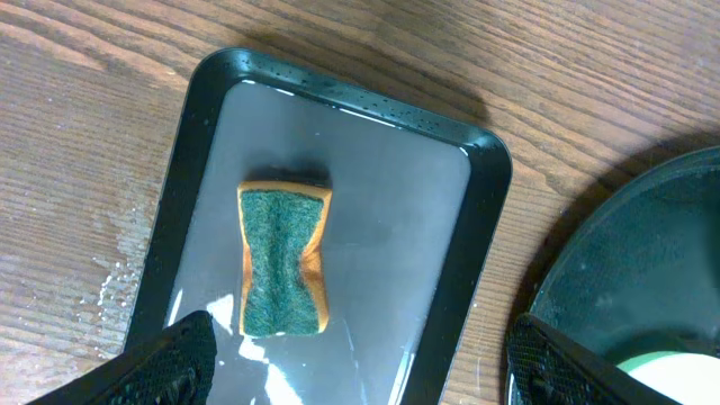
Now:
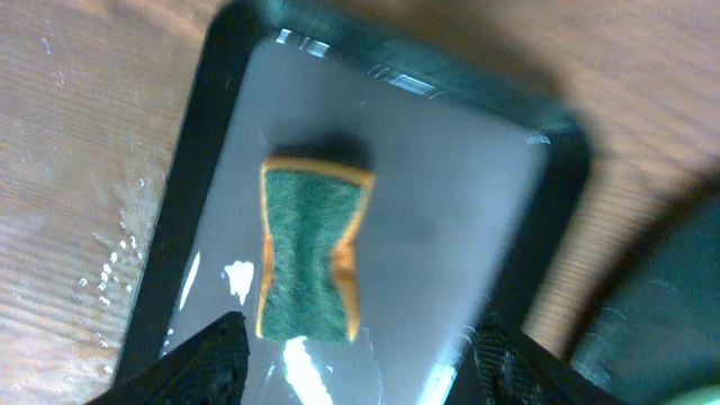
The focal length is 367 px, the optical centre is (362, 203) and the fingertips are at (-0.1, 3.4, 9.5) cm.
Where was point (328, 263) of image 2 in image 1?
[297, 265]
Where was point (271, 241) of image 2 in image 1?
[248, 250]
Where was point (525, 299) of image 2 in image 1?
[470, 288]
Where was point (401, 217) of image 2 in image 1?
[358, 224]
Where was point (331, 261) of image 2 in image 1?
[299, 264]
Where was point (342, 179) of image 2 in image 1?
[305, 195]
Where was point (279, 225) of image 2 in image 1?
[254, 236]
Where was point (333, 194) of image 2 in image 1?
[298, 207]
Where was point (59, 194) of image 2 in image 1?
[59, 223]
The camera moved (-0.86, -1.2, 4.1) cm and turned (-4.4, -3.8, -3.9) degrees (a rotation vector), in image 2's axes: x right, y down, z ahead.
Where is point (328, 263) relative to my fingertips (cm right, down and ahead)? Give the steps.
Same point in image 1: (297, 265)
Lens distortion: small
Corrected for the turn = (297, 265) rotated by (4.4, 3.8, 3.9) degrees = (319, 232)
Parallax in y = 232 - 263 = -31 px
Pixels from centre = 232 - 203 = 29 px
Depth = (focal length * move down - pixels from centre * move ahead) / parallax = (367 * (-1.2) - 29 * 4.1) / (-31) = (-440.4 - 118.9) / (-31) = -559.3 / (-31) = 18.0 cm
Right of the camera = (x - centre x) * depth / focal length = (328 - 362) * 18.0 / 367 = -1.7 cm
Down from the camera = (y - centre y) * depth / focal length = (263 - 203) * 18.0 / 367 = 2.9 cm
Offset = (right, down, depth) - fingertips = (-1.7, 2.9, 18.0) - (-0.1, 3.4, 9.5) = (-1.6, -0.5, 8.5) cm
Between the fingers? no
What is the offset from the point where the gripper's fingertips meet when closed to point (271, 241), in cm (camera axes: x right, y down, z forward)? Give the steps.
Same point in image 1: (248, 250)
Lens distortion: small
Corrected for the turn = (248, 250) rotated by (4.4, 3.8, 3.9) degrees = (273, 214)
Parallax in y = 214 - 241 = -27 px
Pixels from centre = 214 - 203 = 11 px
Depth = (focal length * move down - pixels from centre * move ahead) / parallax = (367 * (-1.2) - 11 * 4.1) / (-27) = (-440.4 - 45.1) / (-27) = -485.5 / (-27) = 18.0 cm
Right of the camera = (x - centre x) * depth / focal length = (271 - 362) * 18.0 / 367 = -4.5 cm
Down from the camera = (y - centre y) * depth / focal length = (241 - 203) * 18.0 / 367 = 1.9 cm
Offset = (right, down, depth) - fingertips = (-4.5, 1.9, 18.0) - (-0.1, 3.4, 9.5) = (-4.4, -1.5, 8.5) cm
Between the fingers? no
